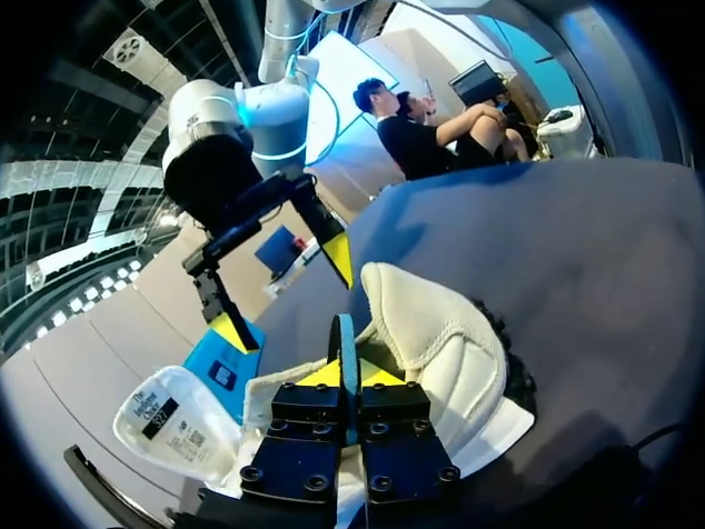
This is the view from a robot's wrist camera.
The spot at pixel (179, 321) lies at roughly 6.1 feet from the camera.
The spot at pixel (152, 218) appears at a camera distance of 17.7 feet.
The estimated depth of the spot at pixel (295, 323) from the camera is 1.7 feet.
Between the spot at pixel (360, 166) and the spot at pixel (445, 127), the one that comes first in depth is the spot at pixel (445, 127).
Measured from the camera, the spot at pixel (285, 222) is 7.1 feet away.
